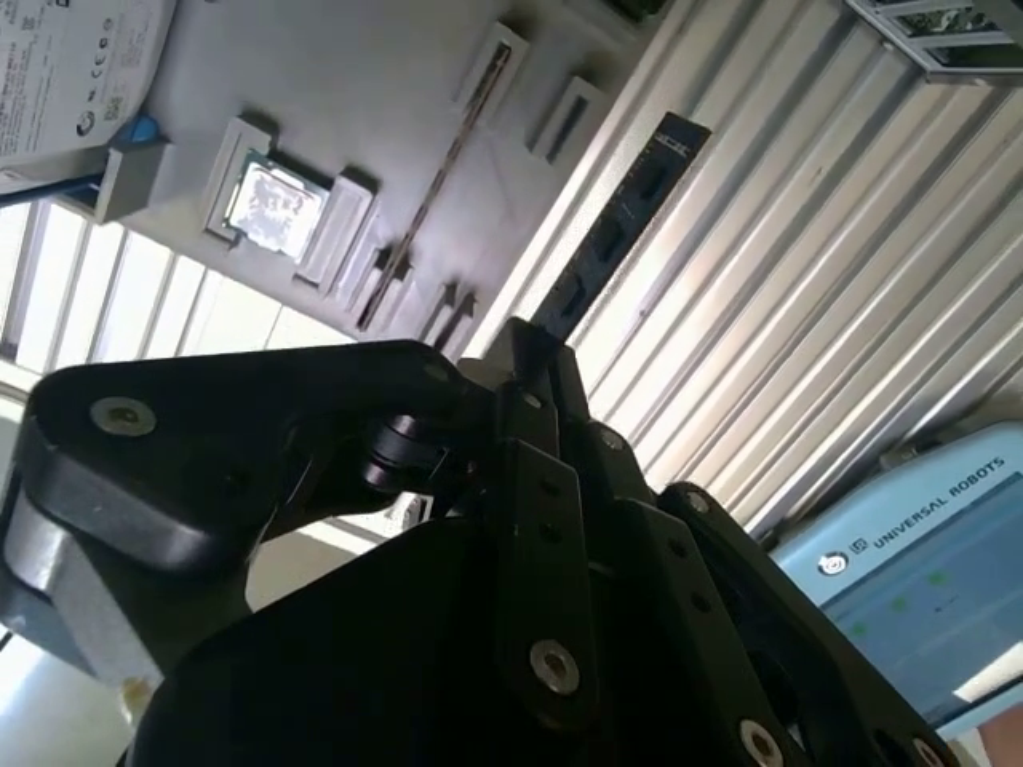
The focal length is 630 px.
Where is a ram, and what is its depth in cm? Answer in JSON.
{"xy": [632, 198], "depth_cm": 13.6}
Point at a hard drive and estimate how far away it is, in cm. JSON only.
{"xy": [64, 66], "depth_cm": 20.2}
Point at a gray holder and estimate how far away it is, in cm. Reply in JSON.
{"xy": [347, 218], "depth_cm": 28.1}
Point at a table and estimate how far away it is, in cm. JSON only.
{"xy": [831, 240], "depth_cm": 30.9}
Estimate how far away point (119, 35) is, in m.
0.220
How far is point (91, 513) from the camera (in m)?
0.066
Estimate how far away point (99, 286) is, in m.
0.310
